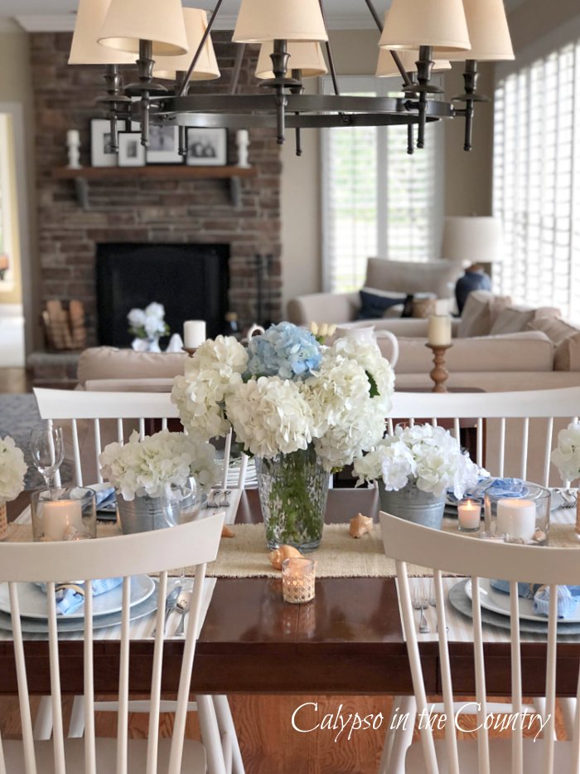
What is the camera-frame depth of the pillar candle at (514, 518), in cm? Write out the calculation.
Edge pixels: (516, 498), (516, 542)
Real span across the view ≈ 7.9 cm
Span in the image = 542 − 498 = 44 px
Focal length ≈ 970 px
Distance from the camera = focal length × real span / span in the image = 970 × 7.9 / 44 = 174.2 cm
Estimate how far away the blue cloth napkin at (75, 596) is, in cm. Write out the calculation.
Edge pixels: (37, 588), (122, 580)
Real span across the view ≈ 13.9 cm
Span in the image = √((122 − 37)² + (588 − 580)²) = 85 px
Distance from the camera = focal length × real span / span in the image = 970 × 13.9 / 85 = 158.6 cm
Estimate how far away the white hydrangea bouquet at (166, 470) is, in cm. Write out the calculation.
Edge pixels: (100, 470), (215, 453)
Real span across the view ≈ 21.2 cm
Span in the image = √((215 − 100)² + (470 − 453)²) = 116 px
Distance from the camera = focal length × real span / span in the image = 970 × 21.2 / 116 = 177.3 cm
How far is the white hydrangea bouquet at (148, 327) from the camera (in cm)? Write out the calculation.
Edge pixels: (153, 302), (153, 352)
Real span across the view ≈ 32.8 cm
Span in the image = 352 − 302 = 50 px
Distance from the camera = focal length × real span / span in the image = 970 × 32.8 / 50 = 636.3 cm
